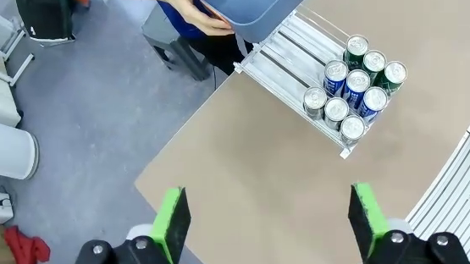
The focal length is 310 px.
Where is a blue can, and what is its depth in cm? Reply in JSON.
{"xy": [337, 68], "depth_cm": 64.3}
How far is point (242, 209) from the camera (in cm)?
72.2
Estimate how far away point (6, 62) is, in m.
2.220
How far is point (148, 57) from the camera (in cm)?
192.0
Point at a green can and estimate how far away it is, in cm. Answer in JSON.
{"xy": [357, 43], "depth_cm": 65.4}
